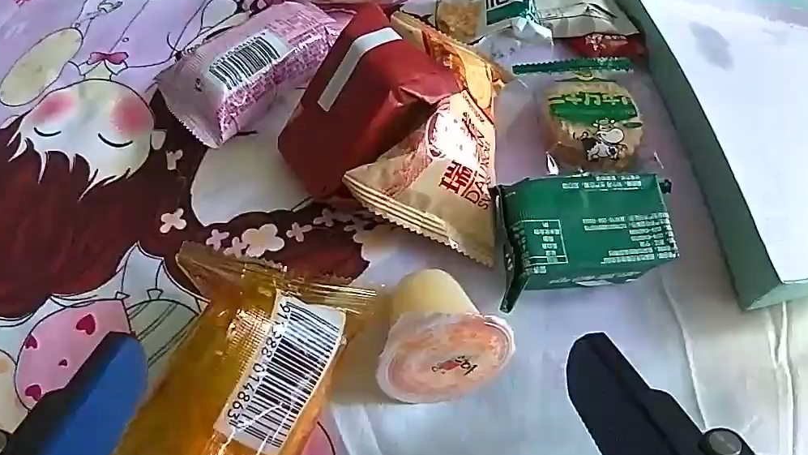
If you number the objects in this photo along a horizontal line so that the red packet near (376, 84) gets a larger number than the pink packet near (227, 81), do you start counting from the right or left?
left
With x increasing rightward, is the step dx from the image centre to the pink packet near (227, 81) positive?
no
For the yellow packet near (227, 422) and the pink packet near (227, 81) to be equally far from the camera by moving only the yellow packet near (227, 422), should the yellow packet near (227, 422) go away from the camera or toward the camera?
away from the camera
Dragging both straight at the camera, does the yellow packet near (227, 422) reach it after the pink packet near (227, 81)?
no
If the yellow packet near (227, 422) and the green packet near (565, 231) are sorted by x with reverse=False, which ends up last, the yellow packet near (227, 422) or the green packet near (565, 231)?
the green packet
